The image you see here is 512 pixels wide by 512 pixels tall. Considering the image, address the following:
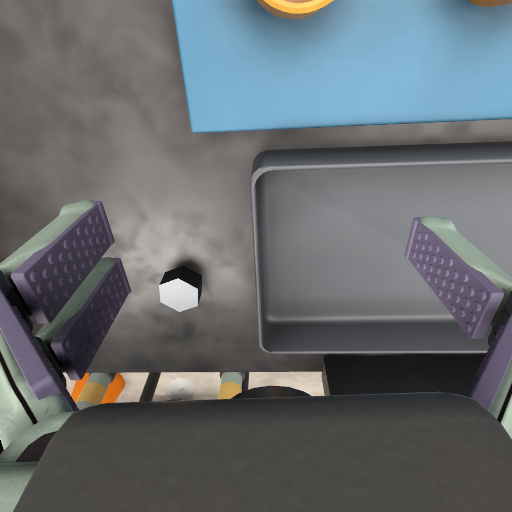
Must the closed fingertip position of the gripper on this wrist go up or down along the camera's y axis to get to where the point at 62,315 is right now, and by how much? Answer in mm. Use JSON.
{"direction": "down", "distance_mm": 25}

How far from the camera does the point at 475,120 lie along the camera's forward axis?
16.4 cm

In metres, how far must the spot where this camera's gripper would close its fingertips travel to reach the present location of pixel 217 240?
0.096

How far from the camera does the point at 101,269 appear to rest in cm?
12.6

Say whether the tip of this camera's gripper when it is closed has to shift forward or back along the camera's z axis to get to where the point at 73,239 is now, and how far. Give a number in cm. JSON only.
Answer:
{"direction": "back", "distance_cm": 2.9}

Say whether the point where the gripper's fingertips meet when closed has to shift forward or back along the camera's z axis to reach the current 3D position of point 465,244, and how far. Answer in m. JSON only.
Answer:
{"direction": "back", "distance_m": 0.026}

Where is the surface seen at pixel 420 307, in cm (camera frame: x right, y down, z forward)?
(12.8, 4.0, 24.7)

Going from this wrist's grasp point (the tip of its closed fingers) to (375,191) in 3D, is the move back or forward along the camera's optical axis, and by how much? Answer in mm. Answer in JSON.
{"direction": "forward", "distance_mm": 65}

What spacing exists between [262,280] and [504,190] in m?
0.162

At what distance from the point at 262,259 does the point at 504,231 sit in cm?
16.0

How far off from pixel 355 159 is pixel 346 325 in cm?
13.9

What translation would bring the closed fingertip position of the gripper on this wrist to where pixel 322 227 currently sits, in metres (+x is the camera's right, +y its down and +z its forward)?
(0.042, -0.013, 0.079)

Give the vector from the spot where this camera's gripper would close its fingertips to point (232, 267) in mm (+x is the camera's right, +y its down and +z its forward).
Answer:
(-20, 14, 103)

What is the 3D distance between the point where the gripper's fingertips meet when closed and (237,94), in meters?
0.082

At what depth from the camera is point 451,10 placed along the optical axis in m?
0.140

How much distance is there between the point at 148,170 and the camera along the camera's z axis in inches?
7.78

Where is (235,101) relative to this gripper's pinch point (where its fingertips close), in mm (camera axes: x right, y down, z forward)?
(-13, -73, 29)

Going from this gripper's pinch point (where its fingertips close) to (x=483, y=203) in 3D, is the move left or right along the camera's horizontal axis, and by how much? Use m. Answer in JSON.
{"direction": "right", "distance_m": 0.140}

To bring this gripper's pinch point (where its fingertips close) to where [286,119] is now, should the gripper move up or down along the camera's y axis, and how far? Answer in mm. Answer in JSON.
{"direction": "up", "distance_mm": 66}

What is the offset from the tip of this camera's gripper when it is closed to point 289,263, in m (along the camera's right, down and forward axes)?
(0.021, 0.011, 0.096)
